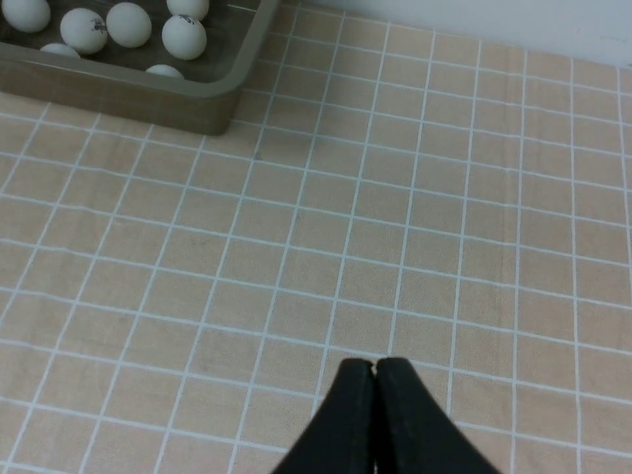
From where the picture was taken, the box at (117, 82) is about 45.9 cm away.
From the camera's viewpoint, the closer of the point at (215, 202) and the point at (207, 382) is the point at (207, 382).
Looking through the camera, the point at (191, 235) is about 49.7 cm away.
